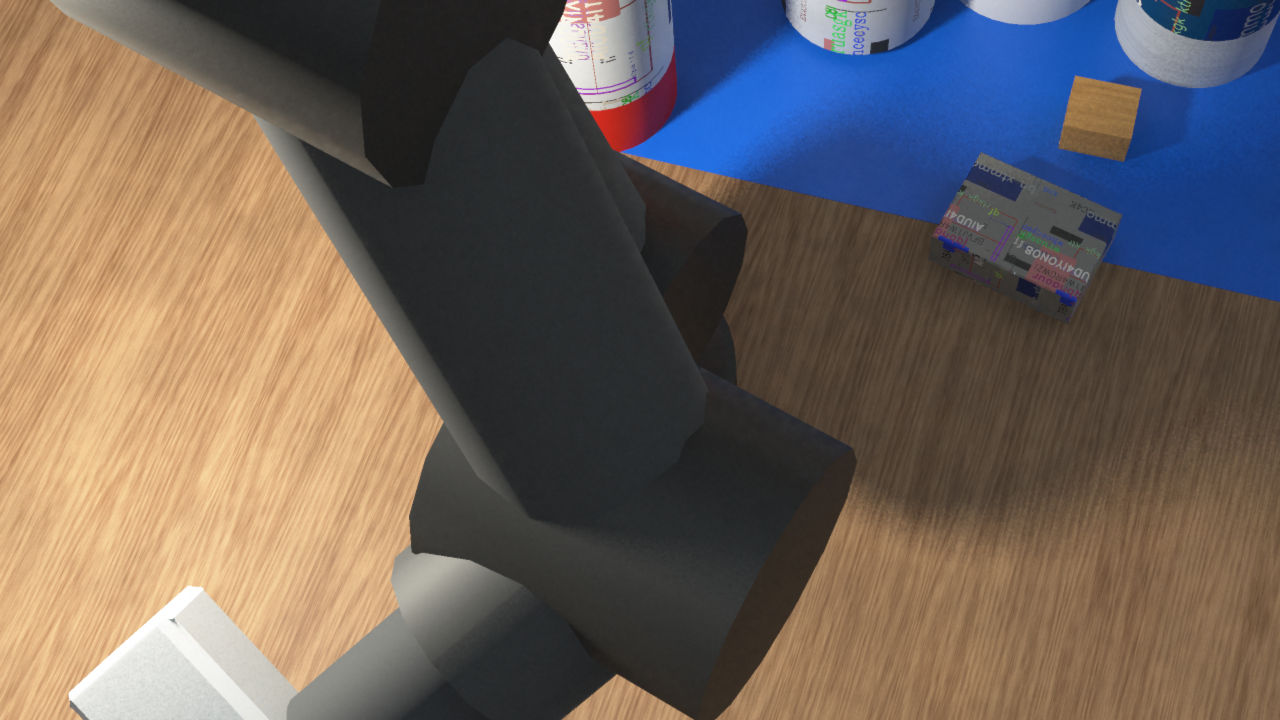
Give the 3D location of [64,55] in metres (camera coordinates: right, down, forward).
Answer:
(-0.302, -0.160, 0.973)

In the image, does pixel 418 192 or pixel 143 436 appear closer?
pixel 418 192

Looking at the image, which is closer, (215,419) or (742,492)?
(742,492)

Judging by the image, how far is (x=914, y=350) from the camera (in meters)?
0.87

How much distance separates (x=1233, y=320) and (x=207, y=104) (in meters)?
0.52

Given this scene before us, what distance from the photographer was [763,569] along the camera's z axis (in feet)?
1.71

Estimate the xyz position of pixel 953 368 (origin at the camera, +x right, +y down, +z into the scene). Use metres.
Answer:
(0.146, 0.004, 0.865)

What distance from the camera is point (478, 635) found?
553mm

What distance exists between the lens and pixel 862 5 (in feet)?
2.94

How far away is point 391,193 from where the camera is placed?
464 millimetres

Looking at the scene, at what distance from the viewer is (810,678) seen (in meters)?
0.81

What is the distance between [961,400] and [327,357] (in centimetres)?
30.1

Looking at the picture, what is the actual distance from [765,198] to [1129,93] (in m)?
0.18

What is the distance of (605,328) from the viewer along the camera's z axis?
50.4cm

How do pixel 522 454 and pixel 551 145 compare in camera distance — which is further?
pixel 522 454

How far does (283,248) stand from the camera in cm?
91.5

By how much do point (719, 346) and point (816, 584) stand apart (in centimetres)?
11.5
